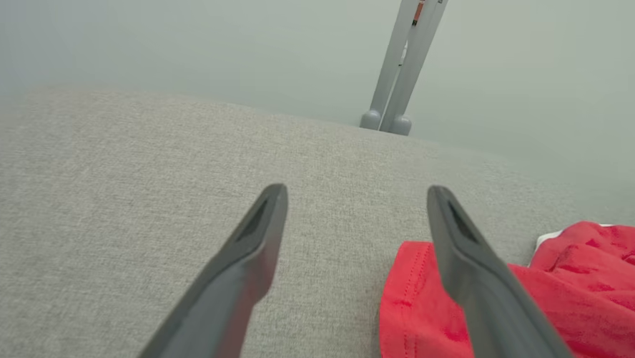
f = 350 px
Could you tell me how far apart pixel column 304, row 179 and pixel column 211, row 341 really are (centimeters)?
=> ~23.3 centimeters
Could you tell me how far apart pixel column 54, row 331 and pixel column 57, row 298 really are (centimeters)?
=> ~1.9 centimeters
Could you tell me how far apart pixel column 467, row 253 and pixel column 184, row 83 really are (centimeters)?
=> ~69.7 centimeters
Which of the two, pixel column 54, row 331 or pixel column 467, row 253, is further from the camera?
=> Pixel column 54, row 331
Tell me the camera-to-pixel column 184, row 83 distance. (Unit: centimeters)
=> ~68.1 centimeters
